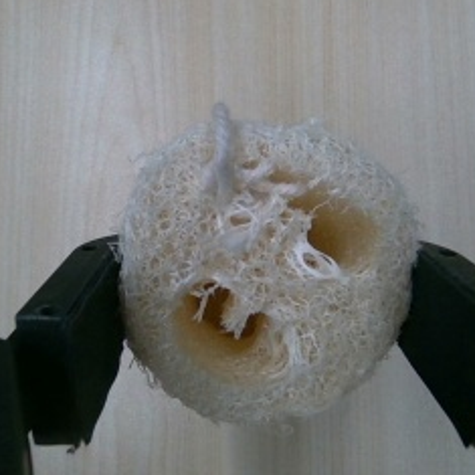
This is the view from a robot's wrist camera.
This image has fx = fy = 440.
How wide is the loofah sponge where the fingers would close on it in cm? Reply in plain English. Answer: To grasp the loofah sponge, the gripper must open about 5.2 cm.
